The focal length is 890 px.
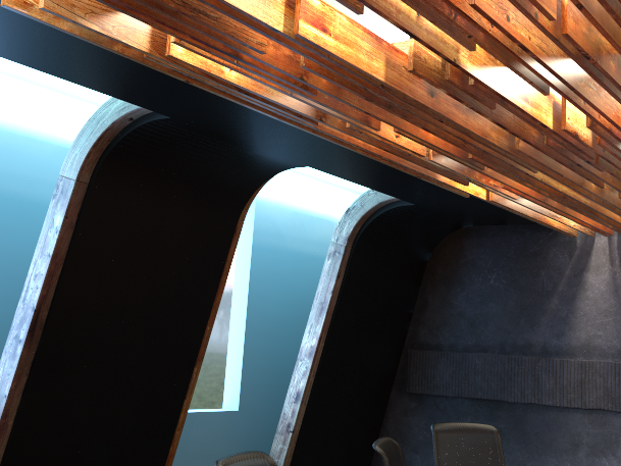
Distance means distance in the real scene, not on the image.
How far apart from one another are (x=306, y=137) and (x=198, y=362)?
7.57 feet

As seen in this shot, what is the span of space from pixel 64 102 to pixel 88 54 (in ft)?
9.76

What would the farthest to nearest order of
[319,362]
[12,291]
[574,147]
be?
[319,362], [12,291], [574,147]

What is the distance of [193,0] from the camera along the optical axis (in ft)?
11.2

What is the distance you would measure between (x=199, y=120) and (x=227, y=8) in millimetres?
2251

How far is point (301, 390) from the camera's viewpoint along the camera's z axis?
28.1 ft

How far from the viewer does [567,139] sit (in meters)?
4.96

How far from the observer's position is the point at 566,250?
354 inches

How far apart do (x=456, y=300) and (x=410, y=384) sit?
3.38 ft

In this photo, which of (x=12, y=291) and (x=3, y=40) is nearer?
(x=3, y=40)

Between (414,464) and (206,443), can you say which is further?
(414,464)

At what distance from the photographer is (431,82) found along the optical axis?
4.04 m

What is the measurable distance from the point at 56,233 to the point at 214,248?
58.1 inches

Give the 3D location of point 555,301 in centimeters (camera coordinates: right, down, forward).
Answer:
(244, 67, 899)

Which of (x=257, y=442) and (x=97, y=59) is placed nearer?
(x=97, y=59)

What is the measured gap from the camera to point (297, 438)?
8643mm

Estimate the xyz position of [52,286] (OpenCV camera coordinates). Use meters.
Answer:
(-1.66, 0.33, 5.88)

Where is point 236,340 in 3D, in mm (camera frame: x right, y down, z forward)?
(-744, 1060, 9182)

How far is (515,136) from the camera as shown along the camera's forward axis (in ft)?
16.2

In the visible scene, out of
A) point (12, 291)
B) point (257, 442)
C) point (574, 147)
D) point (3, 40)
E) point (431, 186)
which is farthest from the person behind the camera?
point (257, 442)

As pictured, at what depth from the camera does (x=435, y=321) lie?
31.8 ft

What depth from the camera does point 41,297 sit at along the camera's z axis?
5.84 metres

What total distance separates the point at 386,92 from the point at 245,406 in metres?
5.50
